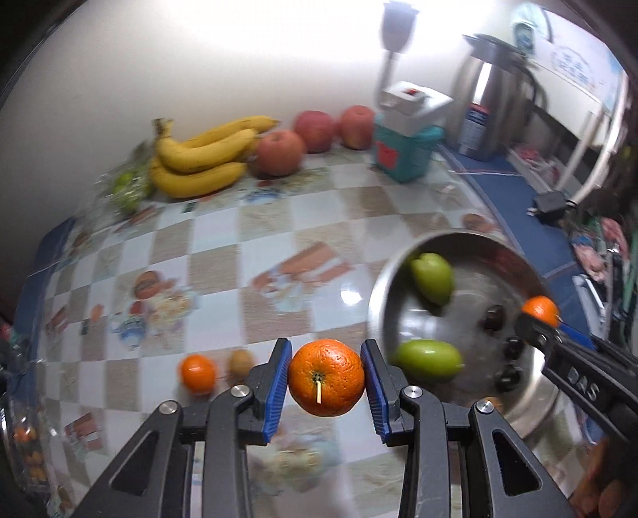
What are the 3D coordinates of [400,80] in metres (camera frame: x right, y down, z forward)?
(0.150, -0.389, 0.341)

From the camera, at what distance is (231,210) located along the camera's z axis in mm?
303

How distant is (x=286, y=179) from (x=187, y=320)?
0.233m

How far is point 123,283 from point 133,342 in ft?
0.309

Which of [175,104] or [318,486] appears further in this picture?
[175,104]

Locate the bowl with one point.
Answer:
(534, 394)

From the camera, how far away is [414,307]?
232mm

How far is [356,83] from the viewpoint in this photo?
338 mm

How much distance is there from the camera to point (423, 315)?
0.228m

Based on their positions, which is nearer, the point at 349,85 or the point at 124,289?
the point at 124,289

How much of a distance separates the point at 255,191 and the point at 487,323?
1.094 ft

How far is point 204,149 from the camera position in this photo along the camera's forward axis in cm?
28.6

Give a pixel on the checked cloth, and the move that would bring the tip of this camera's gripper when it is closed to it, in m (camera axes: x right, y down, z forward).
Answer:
[262, 255], offset (-0.067, -0.063, 0.136)

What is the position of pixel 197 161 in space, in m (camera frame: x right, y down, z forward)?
(-0.180, -0.170, 0.289)

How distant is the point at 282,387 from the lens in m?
0.091

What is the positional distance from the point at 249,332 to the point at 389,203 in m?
0.234

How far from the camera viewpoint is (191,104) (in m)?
0.307

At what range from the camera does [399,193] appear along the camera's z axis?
31.6cm

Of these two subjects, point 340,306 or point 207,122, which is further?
point 207,122
